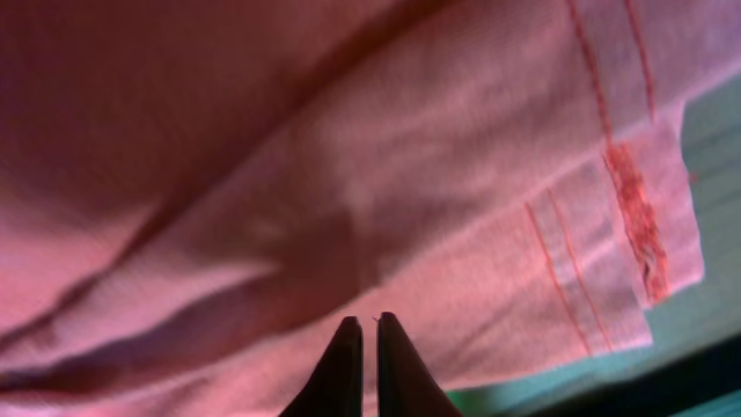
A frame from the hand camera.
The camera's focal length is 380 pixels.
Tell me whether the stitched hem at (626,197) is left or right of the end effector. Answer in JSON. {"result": "right"}
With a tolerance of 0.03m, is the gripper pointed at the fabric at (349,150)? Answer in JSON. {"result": false}
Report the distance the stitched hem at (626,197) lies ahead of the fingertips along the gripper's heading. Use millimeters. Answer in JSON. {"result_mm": 29}
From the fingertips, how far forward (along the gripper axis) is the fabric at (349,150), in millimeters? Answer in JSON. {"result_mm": 10}
